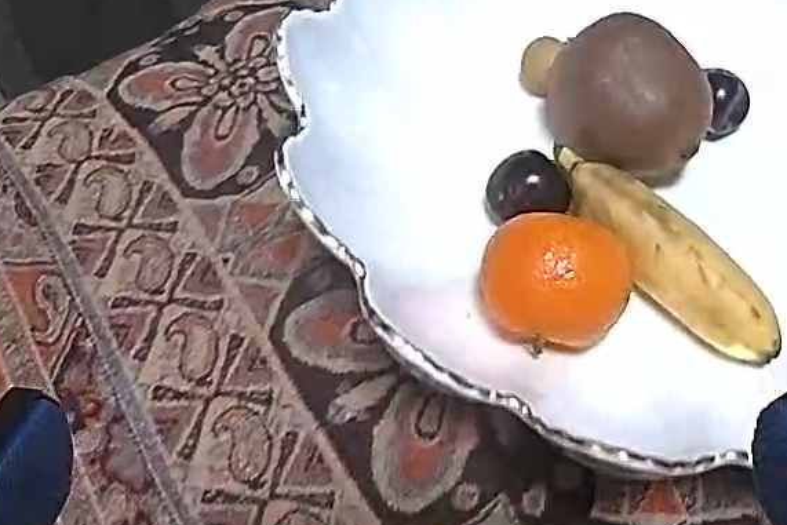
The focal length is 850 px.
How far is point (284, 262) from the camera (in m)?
0.305
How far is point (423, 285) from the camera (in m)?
0.268
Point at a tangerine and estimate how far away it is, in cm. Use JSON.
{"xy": [554, 280], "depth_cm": 24.6}
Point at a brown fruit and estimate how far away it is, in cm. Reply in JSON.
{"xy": [630, 98], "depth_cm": 29.2}
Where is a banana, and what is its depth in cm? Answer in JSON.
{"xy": [678, 259], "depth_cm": 26.4}
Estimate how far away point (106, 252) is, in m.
0.308
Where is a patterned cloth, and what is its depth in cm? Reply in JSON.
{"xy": [93, 325], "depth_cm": 28.6}
